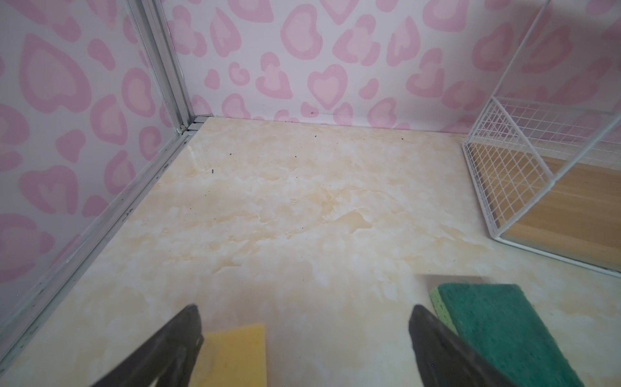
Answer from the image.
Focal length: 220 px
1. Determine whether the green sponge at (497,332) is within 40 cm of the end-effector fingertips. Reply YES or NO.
YES
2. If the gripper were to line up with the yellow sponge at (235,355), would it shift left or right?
Left, judging by the image.
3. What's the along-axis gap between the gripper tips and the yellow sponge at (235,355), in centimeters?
Estimated 2.5 cm.
